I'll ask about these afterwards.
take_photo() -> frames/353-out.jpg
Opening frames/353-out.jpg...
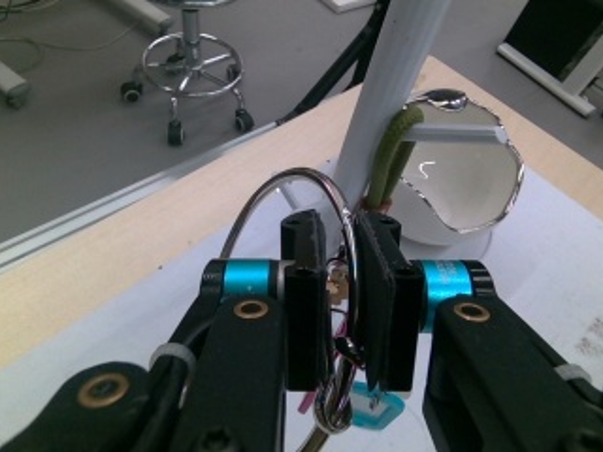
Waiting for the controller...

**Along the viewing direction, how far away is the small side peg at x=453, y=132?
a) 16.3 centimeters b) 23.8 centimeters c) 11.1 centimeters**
a

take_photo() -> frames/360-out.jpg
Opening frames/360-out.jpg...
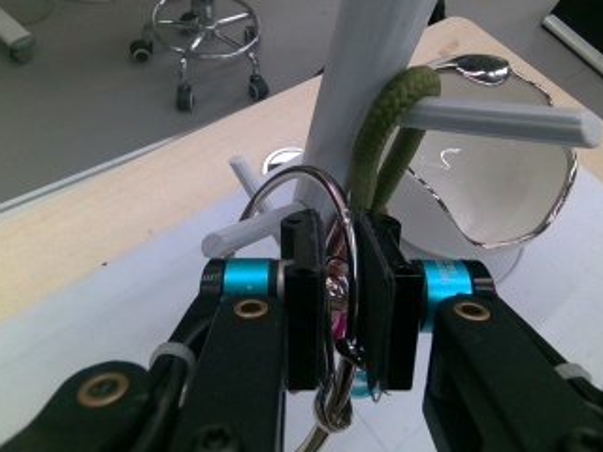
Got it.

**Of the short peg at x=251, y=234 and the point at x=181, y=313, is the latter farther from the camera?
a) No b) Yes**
b

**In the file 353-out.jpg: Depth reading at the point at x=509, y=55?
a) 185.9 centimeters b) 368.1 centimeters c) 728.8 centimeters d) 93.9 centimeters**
a

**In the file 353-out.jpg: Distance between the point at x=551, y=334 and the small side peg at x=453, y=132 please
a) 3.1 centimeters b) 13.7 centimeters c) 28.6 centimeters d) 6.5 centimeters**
c

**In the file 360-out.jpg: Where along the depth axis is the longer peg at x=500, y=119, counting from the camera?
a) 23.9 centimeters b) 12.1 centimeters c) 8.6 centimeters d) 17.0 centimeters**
c

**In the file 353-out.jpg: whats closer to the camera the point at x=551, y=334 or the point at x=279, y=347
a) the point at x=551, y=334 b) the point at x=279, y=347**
b

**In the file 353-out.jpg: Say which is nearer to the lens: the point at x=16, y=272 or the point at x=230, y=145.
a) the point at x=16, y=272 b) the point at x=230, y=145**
a

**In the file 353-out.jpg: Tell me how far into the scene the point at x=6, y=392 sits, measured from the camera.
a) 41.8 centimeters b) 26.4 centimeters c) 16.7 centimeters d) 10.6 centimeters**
b

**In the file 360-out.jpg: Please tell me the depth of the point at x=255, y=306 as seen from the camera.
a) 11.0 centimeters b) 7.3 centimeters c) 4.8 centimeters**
b

